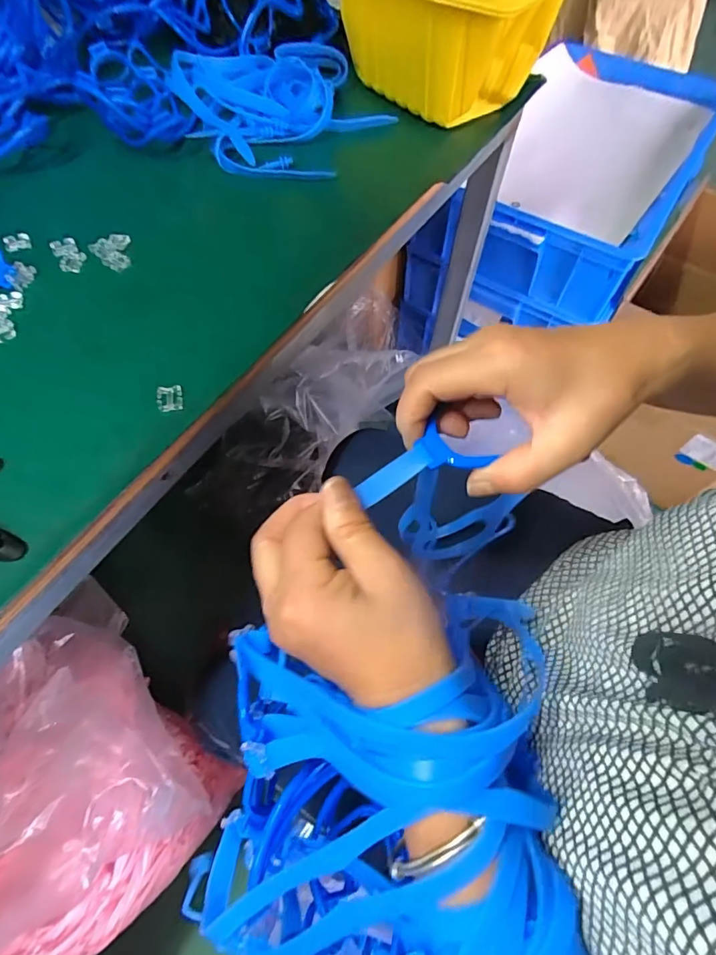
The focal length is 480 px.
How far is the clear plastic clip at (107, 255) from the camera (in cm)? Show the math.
Endpoints: (87, 247), (129, 247)
True size ≈ 3.6 cm
Size in the image = 129 − 87 = 42 px
Distance from the camera = focal length × true size / size in the image = 480 × 3.6 / 42 = 41.1 cm
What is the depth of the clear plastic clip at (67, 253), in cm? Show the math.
Endpoints: (61, 239), (78, 273)
True size ≈ 3.3 cm
Size in the image = √((78 − 61)² + (273 − 239)²) = 38 px
Distance from the camera = focal length × true size / size in the image = 480 × 3.3 / 38 = 41.7 cm
